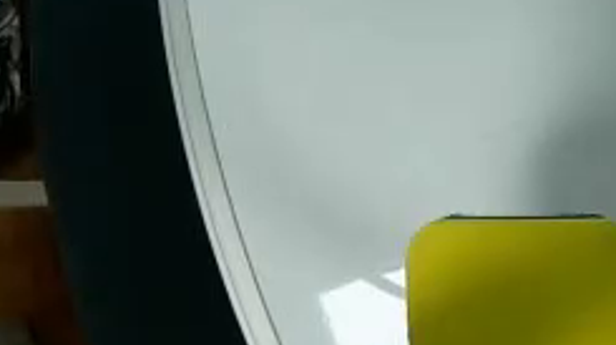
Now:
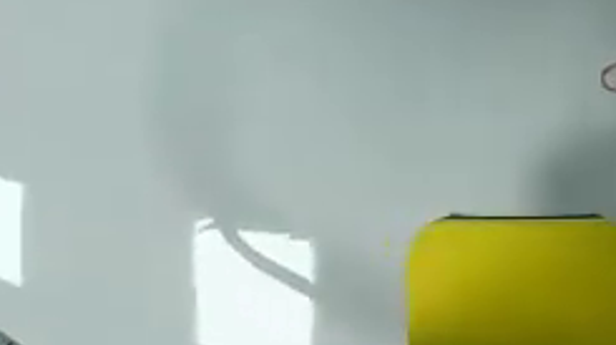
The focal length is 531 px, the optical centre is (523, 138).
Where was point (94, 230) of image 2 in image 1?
out of view
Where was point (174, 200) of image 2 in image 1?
out of view
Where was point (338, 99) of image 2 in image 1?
out of view
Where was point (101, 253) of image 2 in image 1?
out of view
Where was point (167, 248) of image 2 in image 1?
out of view
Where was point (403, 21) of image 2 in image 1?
out of view
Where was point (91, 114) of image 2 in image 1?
out of view
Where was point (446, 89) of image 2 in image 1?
out of view
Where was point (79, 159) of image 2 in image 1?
out of view
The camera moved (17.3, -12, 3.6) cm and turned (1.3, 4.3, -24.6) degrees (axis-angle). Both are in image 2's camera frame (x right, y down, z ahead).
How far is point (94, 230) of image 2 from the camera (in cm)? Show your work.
Match in image 1: out of view, so can't triangulate
Depth by eye ~ 17.8 cm
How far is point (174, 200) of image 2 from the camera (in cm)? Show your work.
Match in image 1: out of view, so can't triangulate
Depth by eye ~ 18.3 cm
